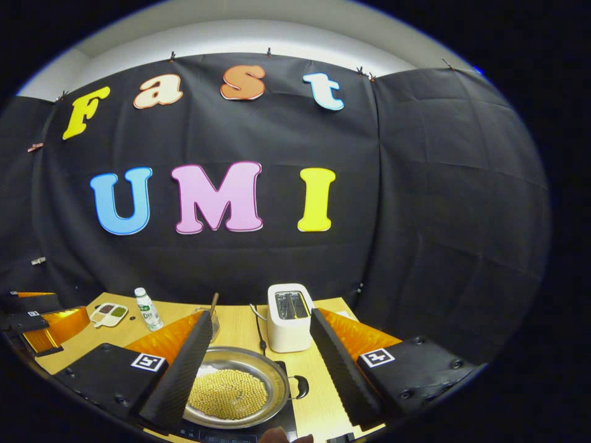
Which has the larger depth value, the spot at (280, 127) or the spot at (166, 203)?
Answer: The spot at (280, 127), by depth.
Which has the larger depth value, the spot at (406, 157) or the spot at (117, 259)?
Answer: The spot at (406, 157), by depth.
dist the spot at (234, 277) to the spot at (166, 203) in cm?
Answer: Just about 50.1 centimetres.
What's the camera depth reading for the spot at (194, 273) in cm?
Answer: Estimated at 80.0 centimetres.
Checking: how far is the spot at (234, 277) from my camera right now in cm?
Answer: 85.8 centimetres or so.
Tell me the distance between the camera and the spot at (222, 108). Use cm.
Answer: 73.8 centimetres.
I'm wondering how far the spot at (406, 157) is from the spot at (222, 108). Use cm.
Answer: Best guess: 95.5 centimetres.
